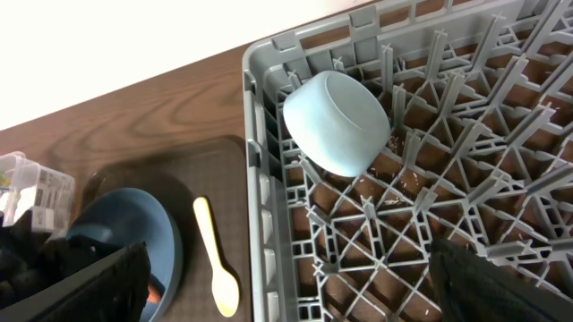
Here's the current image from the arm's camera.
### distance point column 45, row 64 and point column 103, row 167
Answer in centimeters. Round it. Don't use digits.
twenty centimetres

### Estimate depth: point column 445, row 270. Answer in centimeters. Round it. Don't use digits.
nine centimetres

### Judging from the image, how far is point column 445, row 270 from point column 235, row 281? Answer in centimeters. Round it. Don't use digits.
thirty-one centimetres

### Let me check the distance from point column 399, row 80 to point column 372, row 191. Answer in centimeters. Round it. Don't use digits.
fifteen centimetres

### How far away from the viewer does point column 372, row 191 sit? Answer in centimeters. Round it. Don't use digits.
thirty-four centimetres

